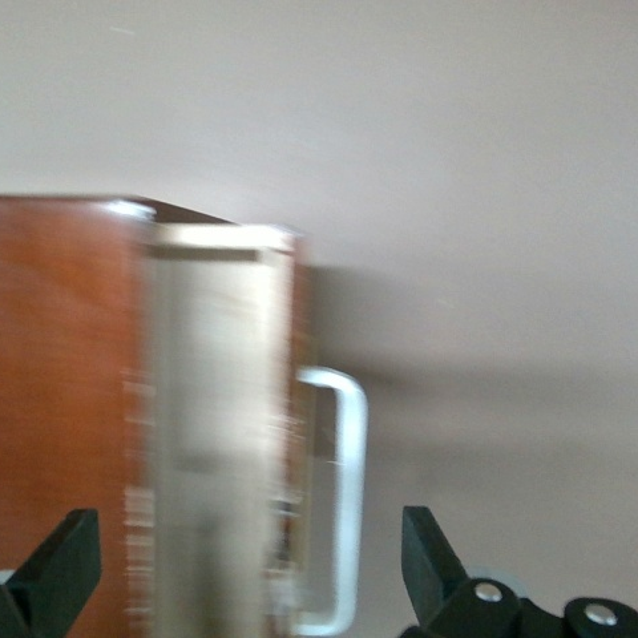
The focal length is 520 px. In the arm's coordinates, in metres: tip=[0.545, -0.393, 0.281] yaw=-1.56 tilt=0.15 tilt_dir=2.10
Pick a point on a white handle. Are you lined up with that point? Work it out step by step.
White handle: at (351, 415)
Going straight down, the gripper lands at: (289, 411)
Offset right in the picture ≈ 0.032 m
Offset up in the picture ≈ -0.016 m
Picture right, in the arm's axes = (cos(yaw), sin(yaw)) = (cos(-1.56), sin(-1.56)) = (0.011, -1.000)
Picture up, in the arm's axes = (-sin(yaw), cos(yaw)) = (1.000, 0.011)
Move = offset right · picture right + offset up · picture up = 0.032 · (0.011, -1.000) + (-0.016) · (1.000, 0.011) = (-0.016, -0.032) m
Goal = tip + move = (0.545, -0.393) + (-0.016, -0.032) = (0.529, -0.425) m
Distance to move = √((-0.016)² + (-0.032)²) = 0.036 m
Lined up (within 0.02 m)? 0.036 ≥ 0.02, so no
